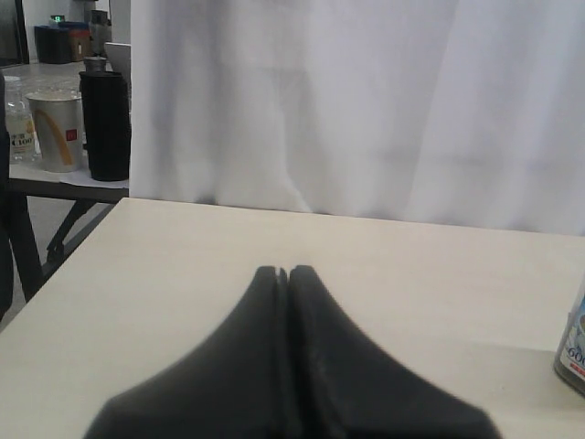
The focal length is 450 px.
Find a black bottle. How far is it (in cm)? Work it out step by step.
Pixel: (107, 124)
Edge pixels: (101, 57), (110, 181)
Size in the image = sqrt((110 - 101)^2 + (181 - 57)^2) = 124 px
Physical size: about 22.1 cm
Depth = focal length * physical size / size in the image = 450 * 22.1 / 124 = 80.2 cm
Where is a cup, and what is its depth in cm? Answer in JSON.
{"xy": [57, 130], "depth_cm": 78.0}
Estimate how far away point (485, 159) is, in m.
0.680
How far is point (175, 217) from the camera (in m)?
0.660
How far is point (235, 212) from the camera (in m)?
0.694
